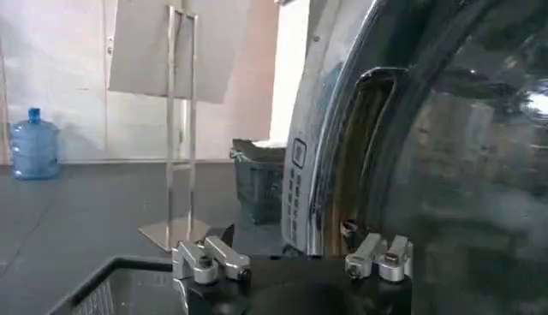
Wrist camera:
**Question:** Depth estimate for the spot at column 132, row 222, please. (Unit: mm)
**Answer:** 1505 millimeters.

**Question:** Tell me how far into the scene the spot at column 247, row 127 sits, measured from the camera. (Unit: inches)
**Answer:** 124.7 inches.

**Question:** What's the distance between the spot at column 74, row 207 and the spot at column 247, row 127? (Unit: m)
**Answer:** 1.866 meters.

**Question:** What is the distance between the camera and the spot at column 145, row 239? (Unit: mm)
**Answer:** 1340 millimeters.

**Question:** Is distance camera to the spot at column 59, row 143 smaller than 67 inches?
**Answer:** No.

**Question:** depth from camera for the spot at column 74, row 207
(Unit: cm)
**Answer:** 165.4 centimeters.

